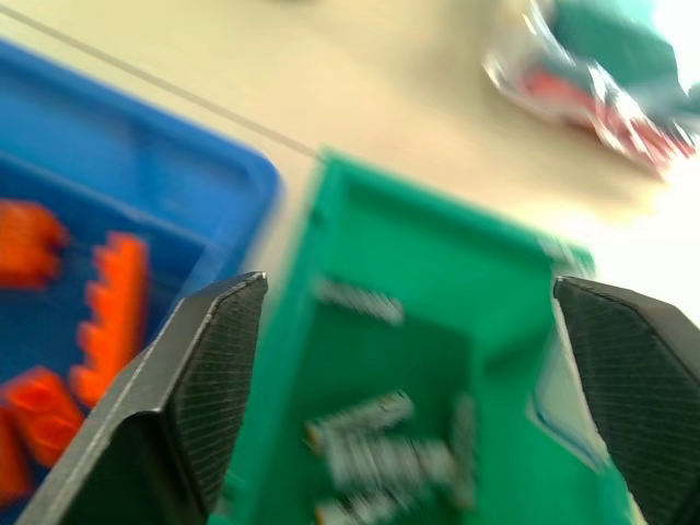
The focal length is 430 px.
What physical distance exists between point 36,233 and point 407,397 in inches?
7.23

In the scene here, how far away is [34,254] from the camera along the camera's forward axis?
0.591 feet

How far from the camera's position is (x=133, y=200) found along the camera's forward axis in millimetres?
192

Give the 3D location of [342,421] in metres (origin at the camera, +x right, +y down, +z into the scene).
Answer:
(-0.001, 0.073, 0.197)

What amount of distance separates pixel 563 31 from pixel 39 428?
390 mm

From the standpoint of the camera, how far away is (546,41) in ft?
0.976

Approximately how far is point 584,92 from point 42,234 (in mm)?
350

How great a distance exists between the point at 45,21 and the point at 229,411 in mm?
303

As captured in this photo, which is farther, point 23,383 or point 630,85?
point 630,85

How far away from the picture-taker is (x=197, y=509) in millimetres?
64

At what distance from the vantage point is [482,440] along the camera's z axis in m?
0.204

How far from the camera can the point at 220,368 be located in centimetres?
7.1

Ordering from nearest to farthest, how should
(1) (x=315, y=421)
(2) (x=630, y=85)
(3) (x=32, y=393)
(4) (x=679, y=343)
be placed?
(4) (x=679, y=343)
(3) (x=32, y=393)
(1) (x=315, y=421)
(2) (x=630, y=85)

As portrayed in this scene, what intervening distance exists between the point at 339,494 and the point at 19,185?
19.9 centimetres

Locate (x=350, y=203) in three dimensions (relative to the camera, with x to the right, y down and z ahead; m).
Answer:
(0.002, -0.023, 0.175)

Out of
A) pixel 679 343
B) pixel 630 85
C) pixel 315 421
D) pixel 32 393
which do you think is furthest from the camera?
pixel 630 85

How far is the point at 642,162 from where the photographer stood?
1.188 feet

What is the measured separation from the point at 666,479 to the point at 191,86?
0.935 ft

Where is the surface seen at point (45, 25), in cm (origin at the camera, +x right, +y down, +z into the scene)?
(-18.3, -14.4, 26.0)

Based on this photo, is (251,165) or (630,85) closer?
(251,165)

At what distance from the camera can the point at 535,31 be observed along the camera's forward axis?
0.306 metres

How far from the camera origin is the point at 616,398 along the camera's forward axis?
0.243ft

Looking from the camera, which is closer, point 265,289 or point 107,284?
point 265,289
